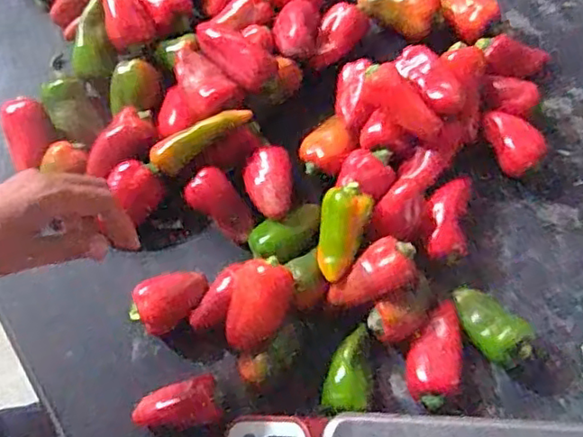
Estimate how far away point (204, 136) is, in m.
0.56
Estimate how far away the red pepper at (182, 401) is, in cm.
51.9
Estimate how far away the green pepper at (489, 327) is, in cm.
52.2
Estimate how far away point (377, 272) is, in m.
0.51
